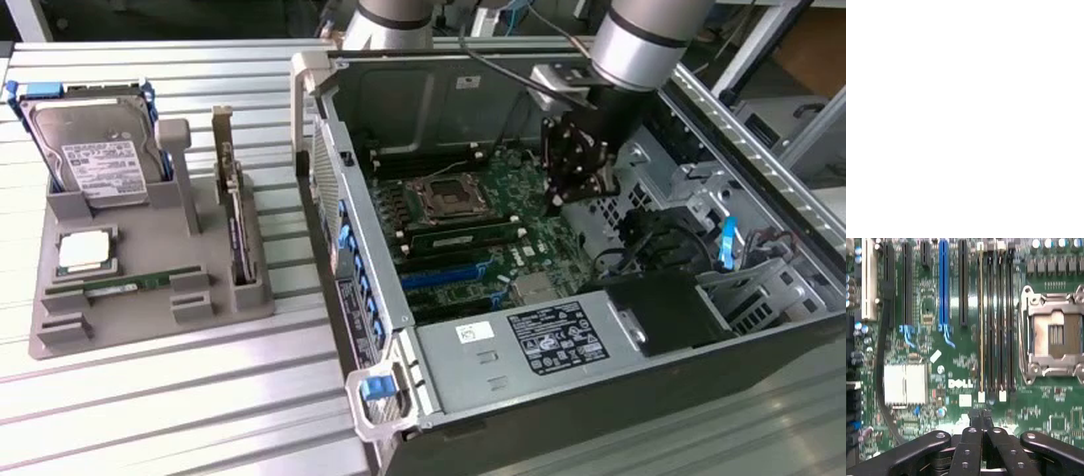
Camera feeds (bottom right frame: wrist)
The distance from the camera to the spot at (854,311) comes out to 8.6 inches.
The range from the camera to the spot at (1033,421) is 7.9 inches.
For the spot at (914,372) versus the spot at (1040,440), closer to the camera is the spot at (1040,440).
From the viewpoint of this photo, the ram stick at (981,322) is 8.1 inches away.
The distance from the camera to the spot at (970,261) is 8.3 inches.
From the ram stick at (981,322) to the spot at (874,372) it is 5.1 inches.
The z-distance from the camera to the spot at (874,372) is 8.5 inches.
